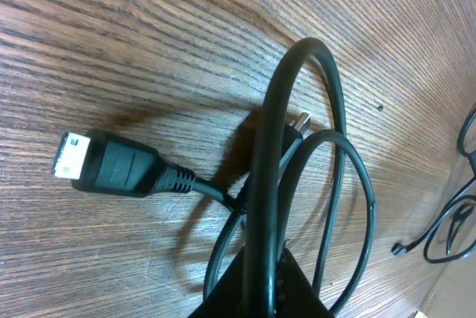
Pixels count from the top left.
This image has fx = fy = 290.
length of the plug at (x=110, y=164): 42mm
the plug at (x=110, y=164) width (real): 15mm
camera depth of the plug at (x=110, y=164): 73mm
